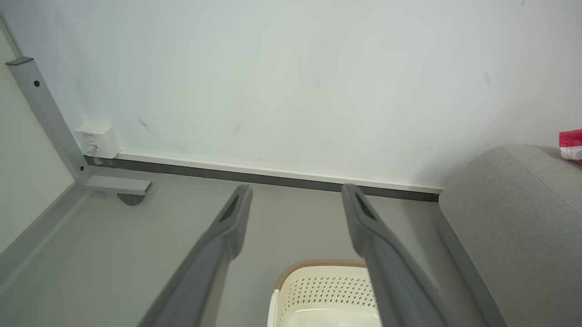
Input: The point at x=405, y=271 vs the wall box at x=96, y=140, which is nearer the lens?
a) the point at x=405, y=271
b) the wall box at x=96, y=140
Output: a
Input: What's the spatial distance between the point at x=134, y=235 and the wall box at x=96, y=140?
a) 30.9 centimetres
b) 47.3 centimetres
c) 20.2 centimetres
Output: a
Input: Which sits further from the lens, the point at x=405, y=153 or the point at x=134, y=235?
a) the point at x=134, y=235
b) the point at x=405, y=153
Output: b
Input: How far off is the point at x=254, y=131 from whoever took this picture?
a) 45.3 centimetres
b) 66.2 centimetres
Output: b
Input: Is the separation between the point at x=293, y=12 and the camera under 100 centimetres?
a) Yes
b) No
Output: a
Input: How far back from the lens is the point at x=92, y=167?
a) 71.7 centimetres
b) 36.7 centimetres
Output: a
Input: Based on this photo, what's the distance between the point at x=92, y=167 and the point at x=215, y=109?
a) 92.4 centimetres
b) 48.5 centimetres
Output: b
